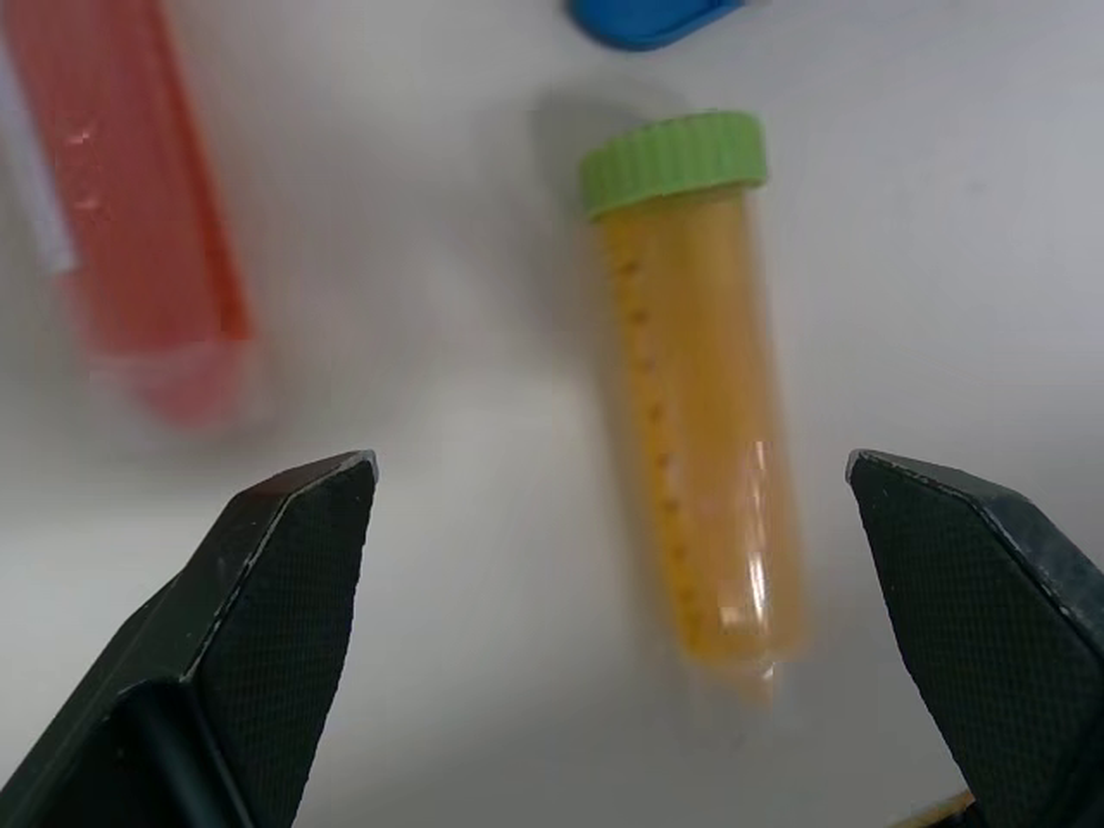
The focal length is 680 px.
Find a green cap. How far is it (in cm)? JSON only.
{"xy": [702, 150], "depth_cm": 11.5}
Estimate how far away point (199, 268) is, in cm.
11.8
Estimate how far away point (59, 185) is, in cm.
10.4
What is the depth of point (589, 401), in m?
0.14
